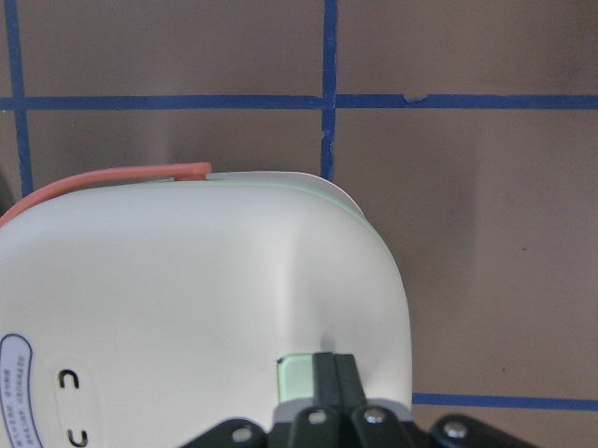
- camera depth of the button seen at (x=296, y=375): 15.8 cm.
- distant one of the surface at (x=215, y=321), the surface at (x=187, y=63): The surface at (x=187, y=63).
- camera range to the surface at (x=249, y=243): 16.0 cm.
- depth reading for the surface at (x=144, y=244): 16.3 cm.
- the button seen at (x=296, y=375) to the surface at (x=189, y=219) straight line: 7.1 cm.
